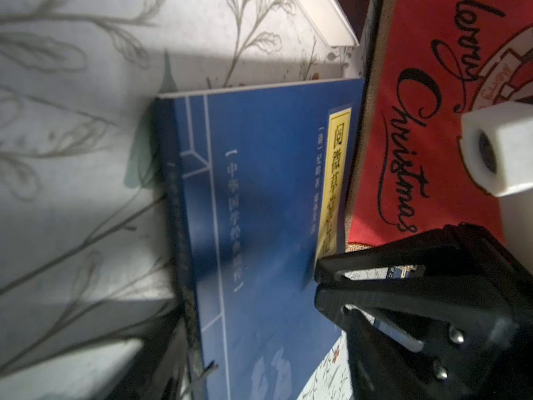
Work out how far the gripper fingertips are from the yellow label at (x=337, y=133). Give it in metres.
0.096 m
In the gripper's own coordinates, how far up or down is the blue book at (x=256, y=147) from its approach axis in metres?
0.051 m up
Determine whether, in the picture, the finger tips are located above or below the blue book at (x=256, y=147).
below
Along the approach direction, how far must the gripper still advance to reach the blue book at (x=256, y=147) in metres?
0.025 m
